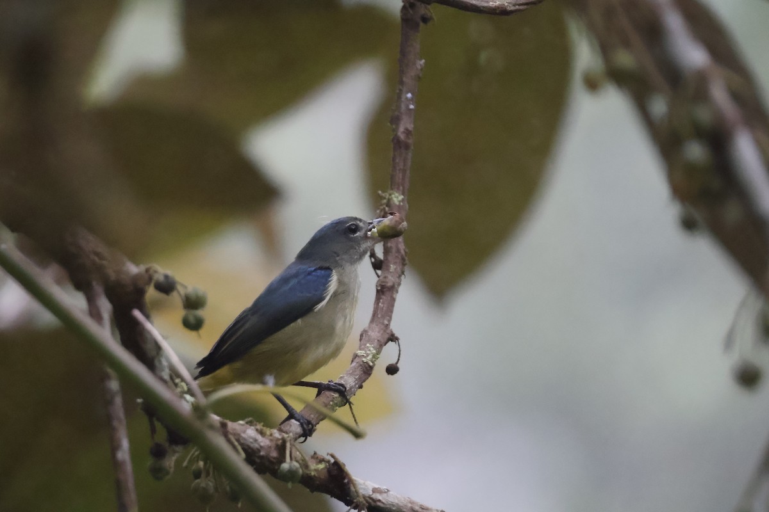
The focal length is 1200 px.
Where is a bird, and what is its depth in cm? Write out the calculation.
Position in the image: (297, 318)
Endpoints: (209, 392), (375, 219)
Size in pixels = sqrt((375 - 209)^2 + (392 - 219)^2) = 240 px
Physical size ≈ 8.5 cm
Distance from the camera = focal length * physical size / size in pixels = 1200 * 8.5 / 240 = 42.5 cm
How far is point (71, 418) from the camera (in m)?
0.29
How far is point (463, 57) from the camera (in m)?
0.36
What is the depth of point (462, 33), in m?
0.36
